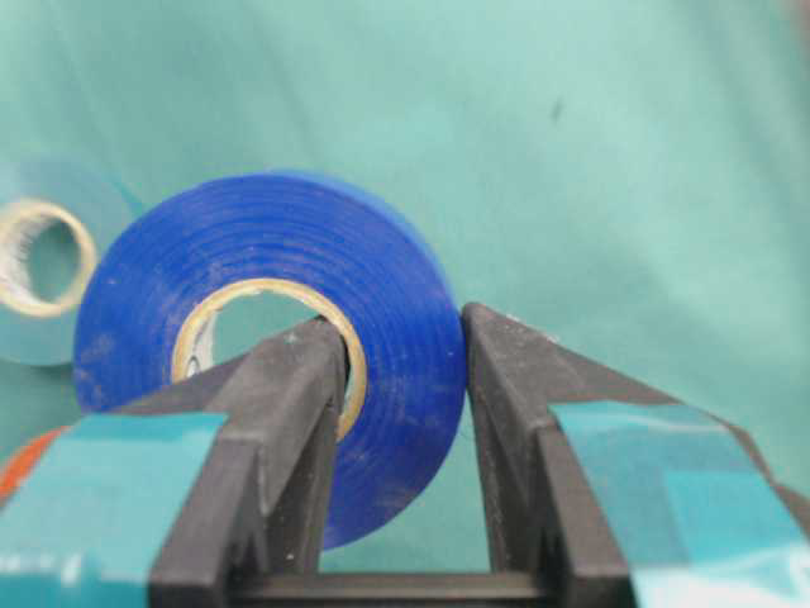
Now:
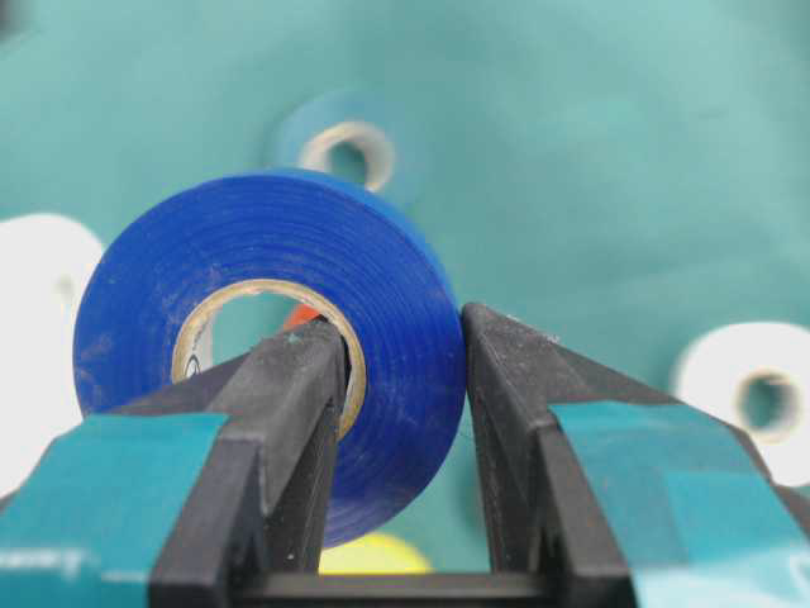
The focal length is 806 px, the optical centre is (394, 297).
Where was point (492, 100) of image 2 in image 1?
[242, 125]
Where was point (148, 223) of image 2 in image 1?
moved
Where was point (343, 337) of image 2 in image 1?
moved
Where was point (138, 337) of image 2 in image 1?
moved
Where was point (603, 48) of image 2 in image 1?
[384, 31]
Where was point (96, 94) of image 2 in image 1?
out of view
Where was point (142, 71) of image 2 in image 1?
out of view
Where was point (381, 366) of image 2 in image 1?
moved
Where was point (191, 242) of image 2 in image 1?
moved
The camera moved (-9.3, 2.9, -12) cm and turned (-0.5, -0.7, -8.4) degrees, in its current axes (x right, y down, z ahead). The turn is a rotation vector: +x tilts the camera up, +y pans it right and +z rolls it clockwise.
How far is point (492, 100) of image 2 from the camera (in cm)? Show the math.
In image 1: (242, 125)
Lens distortion: small
Without the rotation = (242, 125) rotated by (0.5, 0.7, 8.4) degrees = (279, 98)
Disparity in x = 279 − 492 = -213 px
Pixels from centre = 279 − 394 = -115 px
Depth = (focal length × move right − pixels from centre × move ahead) / disparity = (806 × (-9.3) − (-115) × (-12)) / (-213) = (-7495.8 − 1380) / (-213) = -8875.8 / (-213) = 41.7 cm
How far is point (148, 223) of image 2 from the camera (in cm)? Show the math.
In image 1: it moved, so can't triangulate
Depth ≈ 13.9 cm
